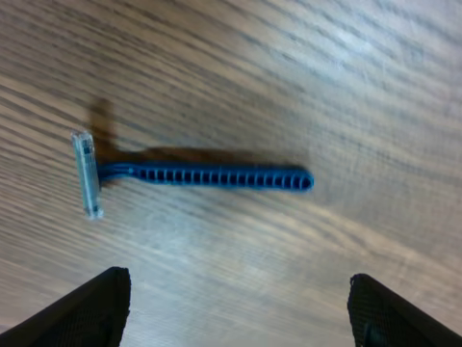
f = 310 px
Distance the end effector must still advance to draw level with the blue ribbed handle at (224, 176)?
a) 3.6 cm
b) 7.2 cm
b
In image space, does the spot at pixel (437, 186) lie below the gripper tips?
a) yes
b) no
b
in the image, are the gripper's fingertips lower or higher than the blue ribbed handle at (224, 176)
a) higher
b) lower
b
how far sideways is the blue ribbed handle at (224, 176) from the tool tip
0.6 cm left
